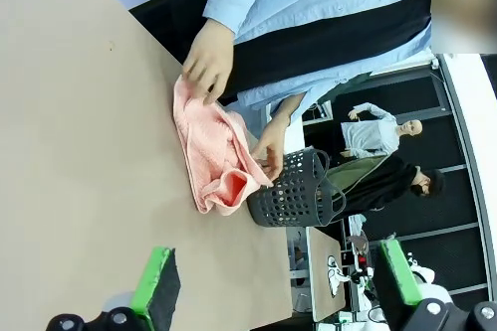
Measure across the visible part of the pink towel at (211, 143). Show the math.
Physical size: about 29.0 cm
Edges: (183, 79), (238, 205)
Size in the image = sqrt((238 - 183)^2 + (205 - 79)^2) = 137 px
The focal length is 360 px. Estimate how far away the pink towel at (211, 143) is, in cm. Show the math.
Distance = focal length * physical size / size in the image = 360 * 29.0 / 137 = 76.2 cm
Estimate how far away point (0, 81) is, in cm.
33.0
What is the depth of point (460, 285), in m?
4.188
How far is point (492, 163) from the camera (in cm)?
435.8
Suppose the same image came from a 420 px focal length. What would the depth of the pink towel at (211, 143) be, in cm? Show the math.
Distance = focal length * physical size / size in the image = 420 * 29.0 / 137 = 88.9 cm
